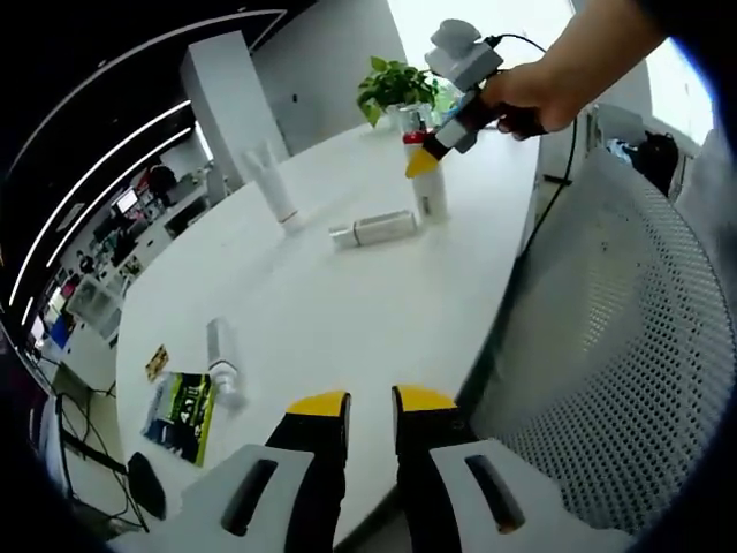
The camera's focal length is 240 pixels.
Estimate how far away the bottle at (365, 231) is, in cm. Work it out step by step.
True size ≈ 11.5 cm
Opposite edges: (332, 239), (415, 221)
Size in the image = √((415 − 332)² + (239 − 221)²) = 85 px
Distance = focal length × true size ÷ size in the image = 240 × 11.5 ÷ 85 = 32.5 cm
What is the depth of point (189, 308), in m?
0.357
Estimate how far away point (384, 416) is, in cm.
16.6
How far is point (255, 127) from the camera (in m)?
2.290
